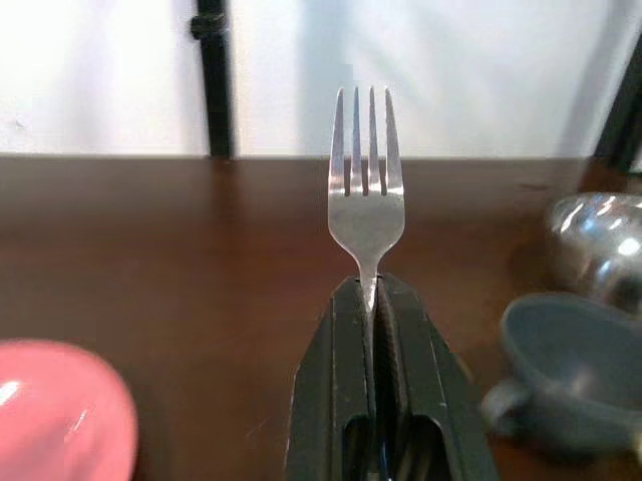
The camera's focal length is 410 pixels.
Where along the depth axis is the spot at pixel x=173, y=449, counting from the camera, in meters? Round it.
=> 0.22 meters
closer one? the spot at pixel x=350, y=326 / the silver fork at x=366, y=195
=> The spot at pixel x=350, y=326
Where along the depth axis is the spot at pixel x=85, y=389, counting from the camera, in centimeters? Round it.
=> 24 centimeters
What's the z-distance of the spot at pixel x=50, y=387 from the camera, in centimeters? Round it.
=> 24 centimeters
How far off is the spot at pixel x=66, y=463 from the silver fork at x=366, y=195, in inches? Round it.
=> 8 inches
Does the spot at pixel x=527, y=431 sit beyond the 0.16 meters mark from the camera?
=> Yep
